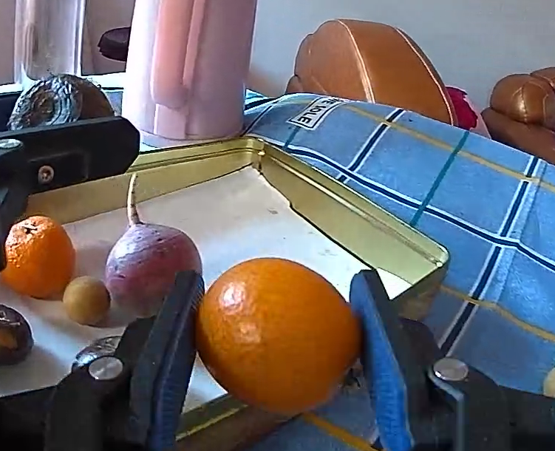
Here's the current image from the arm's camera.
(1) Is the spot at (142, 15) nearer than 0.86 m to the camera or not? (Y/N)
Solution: Y
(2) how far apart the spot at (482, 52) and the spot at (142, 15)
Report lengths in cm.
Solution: 251.9 cm
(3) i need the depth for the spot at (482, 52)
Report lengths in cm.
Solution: 236.0 cm
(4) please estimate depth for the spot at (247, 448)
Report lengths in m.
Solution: 0.188 m
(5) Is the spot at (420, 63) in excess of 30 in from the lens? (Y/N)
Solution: Y
